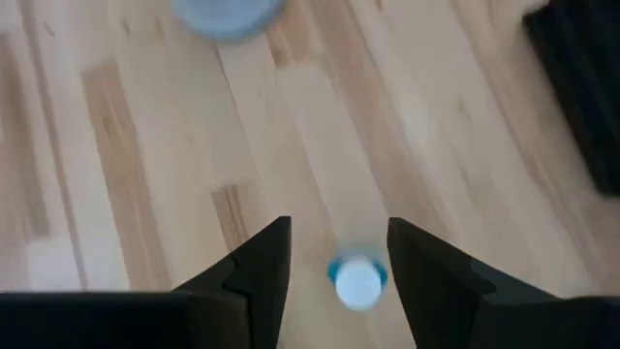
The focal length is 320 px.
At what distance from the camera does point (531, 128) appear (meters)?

0.242 m.

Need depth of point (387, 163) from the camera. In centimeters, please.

25.1 cm.

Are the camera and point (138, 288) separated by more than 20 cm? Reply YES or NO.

YES.

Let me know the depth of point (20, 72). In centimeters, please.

30.1 cm.

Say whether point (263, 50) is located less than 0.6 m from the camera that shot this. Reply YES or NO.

YES.

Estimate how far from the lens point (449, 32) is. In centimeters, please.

25.9 cm.

